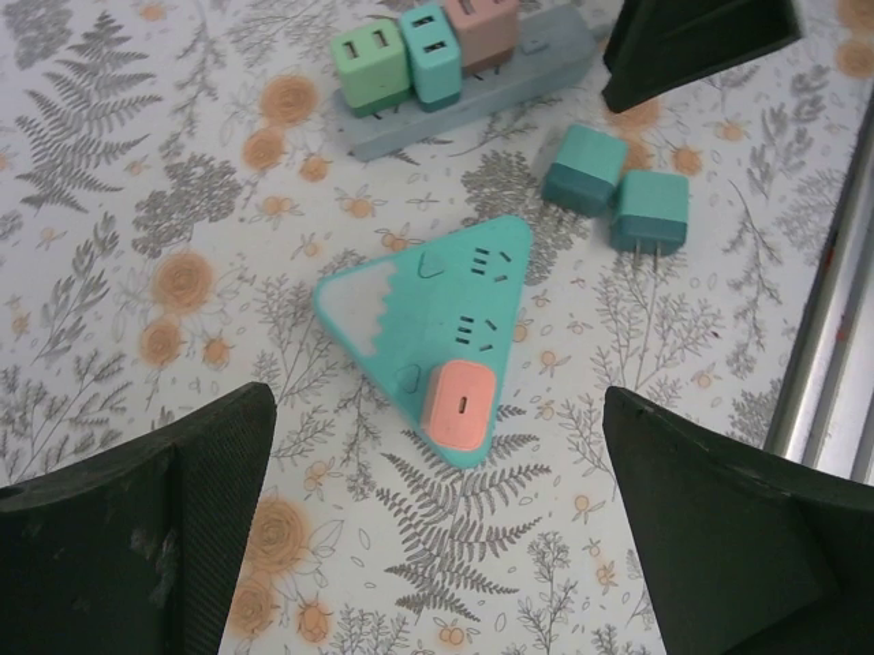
<question>Which direction and how far sideways to align the fingertips with the teal triangular socket at pixel [434, 303] in cm?</question>
<answer>0.1 left</answer>
<question>How much more forward travel do the fingers need to be level with the pink plug at pixel [462, 388] in cm?</question>
<answer>6.3</answer>
<question>How far left or right should I steer the arm to line up with the pink plug at pixel [462, 388] in cm?</question>
<answer>1.3 right</answer>
<question>how far do the fingers have to go forward to get to the teal triangular socket at pixel [434, 303]
Answer in cm.</question>
<answer>12.6</answer>
